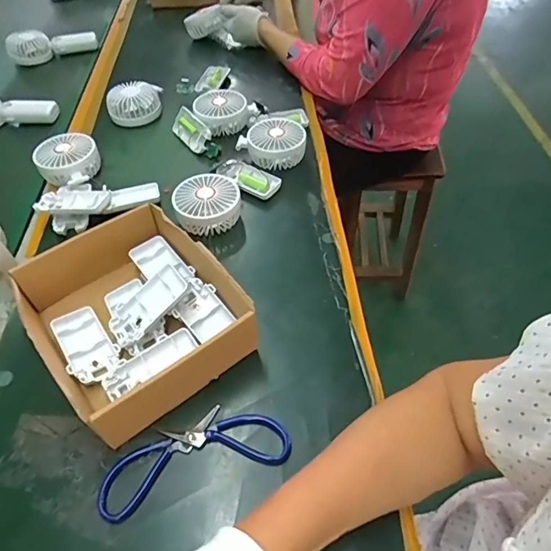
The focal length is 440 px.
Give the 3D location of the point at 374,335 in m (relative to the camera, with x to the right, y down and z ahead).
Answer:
(0.316, 0.191, 1.388)

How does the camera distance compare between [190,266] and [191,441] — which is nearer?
[191,441]

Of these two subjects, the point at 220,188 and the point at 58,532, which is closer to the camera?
the point at 58,532

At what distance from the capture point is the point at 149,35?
3.652 feet

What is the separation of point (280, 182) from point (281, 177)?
1.1 cm

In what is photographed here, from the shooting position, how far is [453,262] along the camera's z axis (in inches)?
53.35

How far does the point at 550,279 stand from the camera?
1.392m

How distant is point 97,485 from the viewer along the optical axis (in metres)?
0.386

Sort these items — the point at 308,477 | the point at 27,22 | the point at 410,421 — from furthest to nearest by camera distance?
the point at 27,22 > the point at 410,421 > the point at 308,477

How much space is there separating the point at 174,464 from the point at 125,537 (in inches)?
2.61

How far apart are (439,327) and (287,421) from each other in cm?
105.2

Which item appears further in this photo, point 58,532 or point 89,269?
point 89,269

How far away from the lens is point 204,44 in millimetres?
949

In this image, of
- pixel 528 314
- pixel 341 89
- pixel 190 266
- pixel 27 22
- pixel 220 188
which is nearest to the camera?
pixel 190 266

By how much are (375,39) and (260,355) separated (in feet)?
1.739

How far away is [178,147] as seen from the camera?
2.308 ft

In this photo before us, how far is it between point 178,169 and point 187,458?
426 mm

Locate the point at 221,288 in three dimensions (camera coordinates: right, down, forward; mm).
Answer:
(-58, 14, 469)

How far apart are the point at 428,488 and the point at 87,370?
34.1 cm

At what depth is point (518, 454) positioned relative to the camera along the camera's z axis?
27.7 cm

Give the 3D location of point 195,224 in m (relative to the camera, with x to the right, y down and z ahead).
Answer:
(-0.102, -0.066, 0.559)

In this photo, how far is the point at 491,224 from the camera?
5.677ft

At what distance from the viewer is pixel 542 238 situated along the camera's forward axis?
164.0cm
